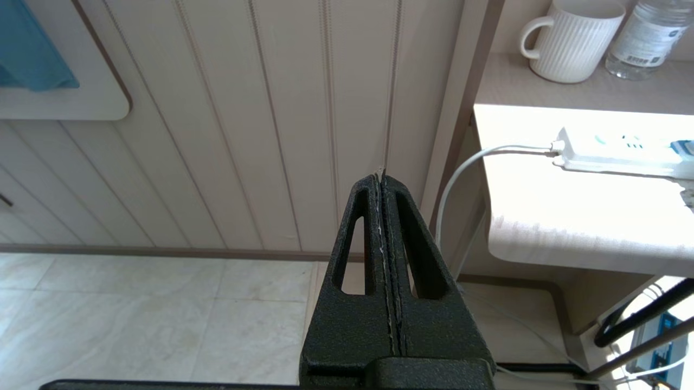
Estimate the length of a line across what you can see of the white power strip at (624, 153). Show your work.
Actual size: about 4.8 cm
Edge pixels: (623, 173), (626, 132)
Size in the image = sqrt((626 - 623)^2 + (173 - 132)^2) = 41 px
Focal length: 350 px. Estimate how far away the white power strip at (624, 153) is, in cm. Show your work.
Distance = focal length * actual size / size in the image = 350 * 4.8 / 41 = 41.0 cm
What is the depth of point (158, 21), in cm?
59.4
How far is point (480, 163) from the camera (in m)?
0.435
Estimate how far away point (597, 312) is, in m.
0.911
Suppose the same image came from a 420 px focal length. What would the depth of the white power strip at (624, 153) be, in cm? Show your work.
Distance = focal length * actual size / size in the image = 420 * 4.8 / 41 = 49.2 cm
